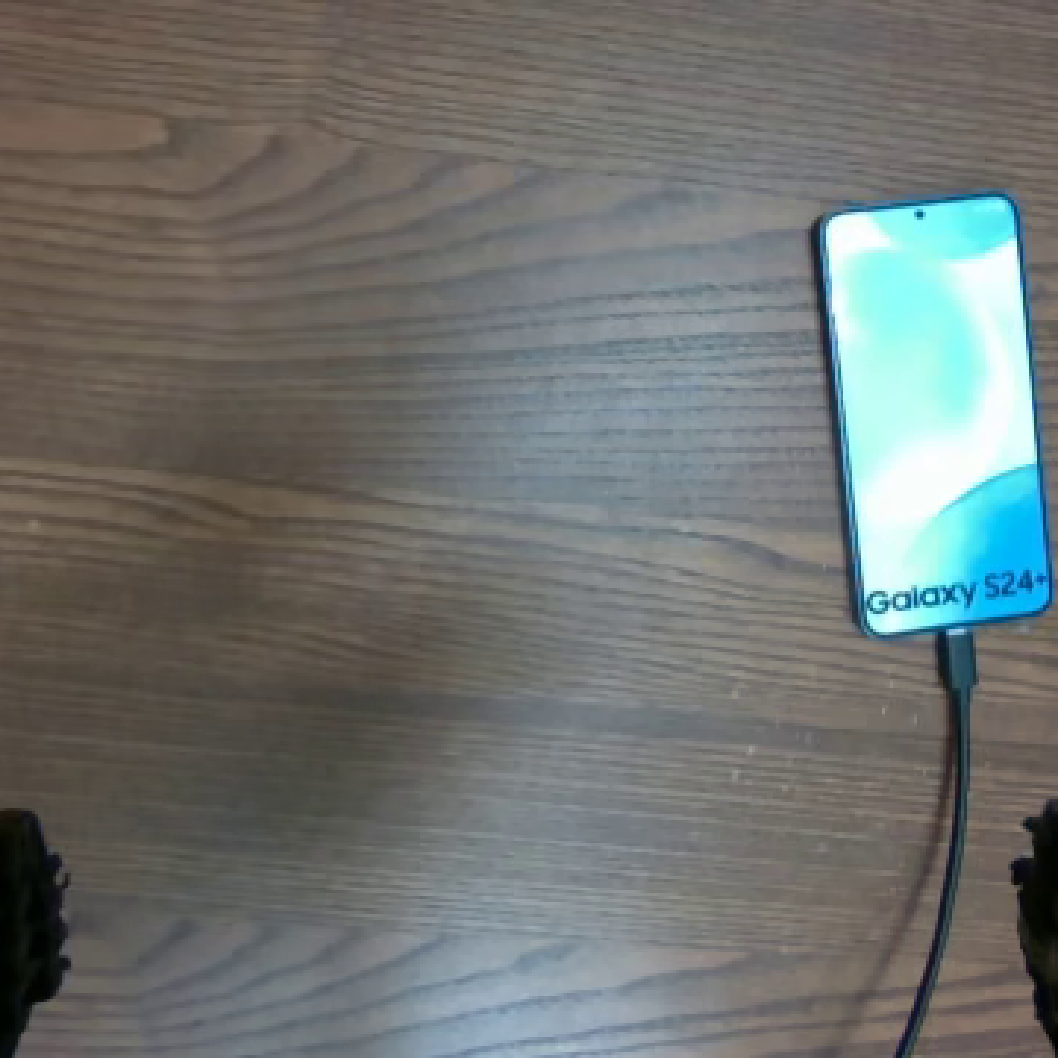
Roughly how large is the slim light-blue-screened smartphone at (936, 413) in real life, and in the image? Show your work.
Physical span ≈ 15.5 cm
Edge pixels: (915, 204), (959, 625)
Span in pixels = √((959 − 915)² + (625 − 204)²) = 423 px
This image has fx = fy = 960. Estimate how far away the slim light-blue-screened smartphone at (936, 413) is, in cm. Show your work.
Depth = focal length × physical span ÷ span in pixels = 960 × 15.5 ÷ 423 = 35.2 cm
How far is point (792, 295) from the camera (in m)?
0.350
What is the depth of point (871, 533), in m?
0.350
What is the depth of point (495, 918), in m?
0.358
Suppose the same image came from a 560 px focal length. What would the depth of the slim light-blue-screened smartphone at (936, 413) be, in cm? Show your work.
Depth = focal length × physical span ÷ span in pixels = 560 × 15.5 ÷ 423 = 20.5 cm
